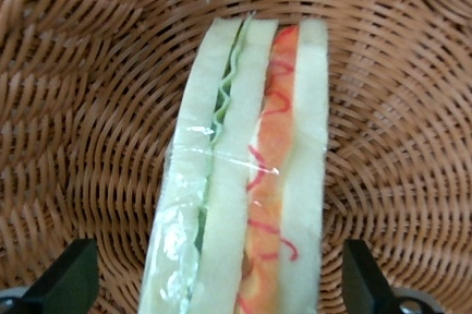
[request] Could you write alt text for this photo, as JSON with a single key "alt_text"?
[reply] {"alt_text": "A sandwich in clear plastic wrap lying in a brown woven basket, with dark gripper tips at the lower edges"}
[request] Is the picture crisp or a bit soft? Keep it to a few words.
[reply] A bit soft and grainy
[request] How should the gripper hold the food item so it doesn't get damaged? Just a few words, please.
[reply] Gently, without squashing it
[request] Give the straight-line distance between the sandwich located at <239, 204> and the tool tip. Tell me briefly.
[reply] Estimated at 47 millimeters.
